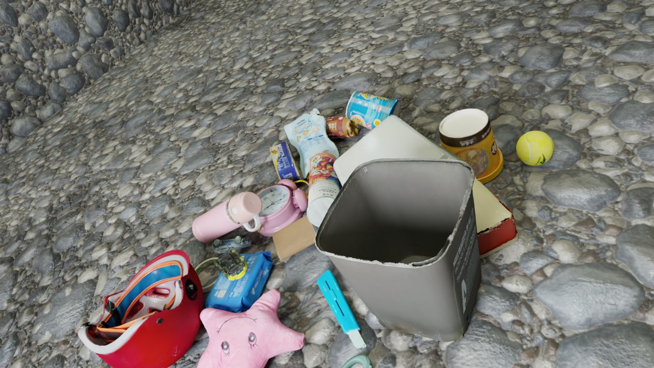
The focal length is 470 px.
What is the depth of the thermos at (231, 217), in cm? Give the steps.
Opposite edges: (192, 225), (262, 208)
Actual size parallel to the image plane: about 15.8 cm
Apparent size = sqrt((262 - 192)^2 + (225 - 208)^2) = 72 px
Distance from the camera = focal length * actual size / apparent size = 470 * 15.8 / 72 = 103.1 cm
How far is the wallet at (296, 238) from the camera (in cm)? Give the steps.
Opposite edges: (275, 249), (313, 227)
Actual size parallel to the image plane: about 9.2 cm
Apparent size = sqrt((313 - 275)^2 + (249 - 227)^2) = 44 px
Distance from the camera = focal length * actual size / apparent size = 470 * 9.2 / 44 = 98.3 cm
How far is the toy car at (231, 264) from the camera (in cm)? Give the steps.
Opposite edges: (222, 254), (242, 276)
Actual size parallel to the image plane: about 5.9 cm
Apparent size = sqrt((242 - 222)^2 + (276 - 254)^2) = 30 px
Distance from the camera = focal length * actual size / apparent size = 470 * 5.9 / 30 = 92.4 cm
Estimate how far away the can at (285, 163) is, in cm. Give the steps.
Opposite edges: (279, 143), (294, 180)
Actual size parallel to the image plane: about 10.0 cm
Apparent size = sqrt((294 - 279)^2 + (180 - 143)^2) = 40 px
Distance from the camera = focal length * actual size / apparent size = 470 * 10.0 / 40 = 117.5 cm
